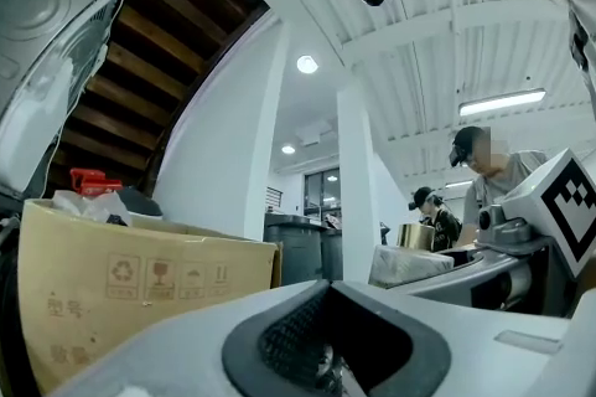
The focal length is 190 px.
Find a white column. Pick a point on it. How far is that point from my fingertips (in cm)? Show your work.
Where the fingertips would meet: pixel (339, 277), depth ≈ 11.0 cm
White column: pixel (357, 182), depth ≈ 140.3 cm
Ahead = object depth - fingertip depth = 140.3 - 11.0 = 129.3 cm
Right of the fingertips ≈ 22.7 cm
Down from the fingertips ≈ -11.6 cm
Total distance = √(ahead² + right² + down²) = √(129.3² + 22.7² + (-11.6)²) = 131.8 cm
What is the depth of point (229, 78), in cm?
120.0
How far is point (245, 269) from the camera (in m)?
0.379
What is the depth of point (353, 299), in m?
0.084
